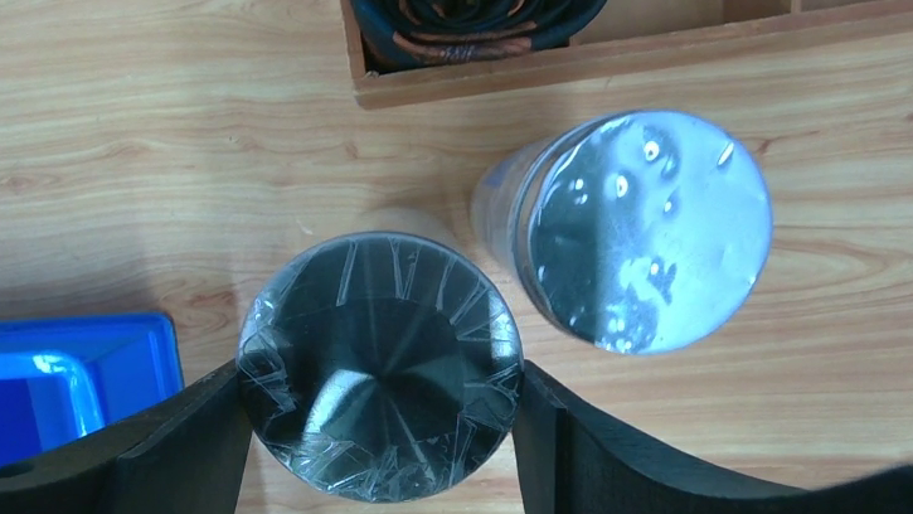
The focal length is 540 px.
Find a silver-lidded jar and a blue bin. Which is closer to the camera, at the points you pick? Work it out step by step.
Silver-lidded jar: pixel (622, 211), depth ≈ 12.3 cm
Blue bin: pixel (14, 403), depth ≈ 28.2 cm
Depths: 12.3 < 28.2
Closer to the camera: silver-lidded jar
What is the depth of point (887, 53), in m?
0.249
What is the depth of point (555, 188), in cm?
12.3
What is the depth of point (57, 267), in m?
0.285
